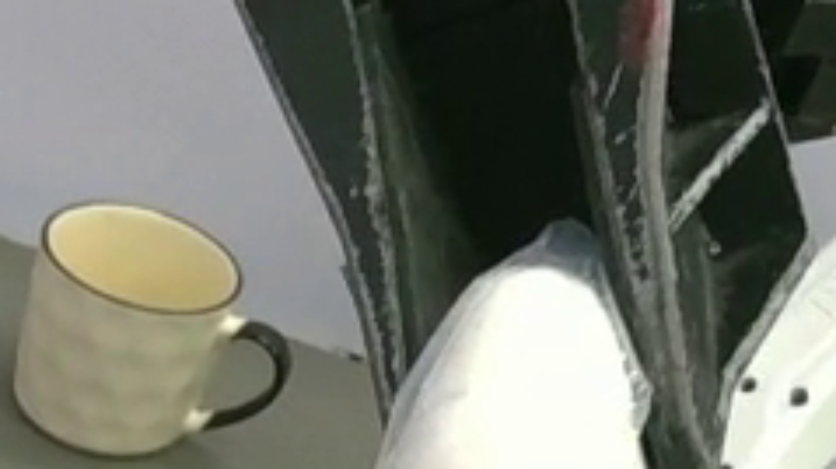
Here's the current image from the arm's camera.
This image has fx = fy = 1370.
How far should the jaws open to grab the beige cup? 10.9 cm
